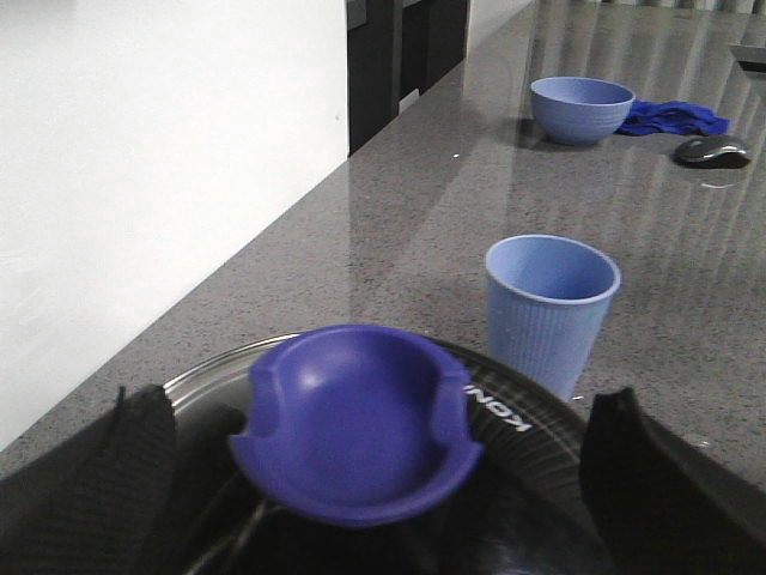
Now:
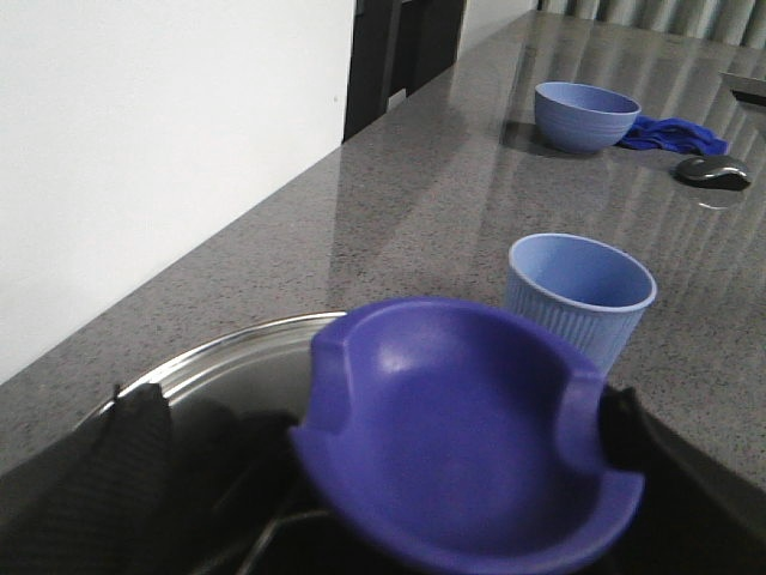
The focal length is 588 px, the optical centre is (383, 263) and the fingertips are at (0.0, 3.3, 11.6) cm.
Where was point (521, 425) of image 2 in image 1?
[406, 416]
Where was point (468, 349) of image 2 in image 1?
[372, 362]
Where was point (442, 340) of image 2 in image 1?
[352, 358]
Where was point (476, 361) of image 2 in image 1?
[377, 371]
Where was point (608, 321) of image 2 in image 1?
[575, 312]
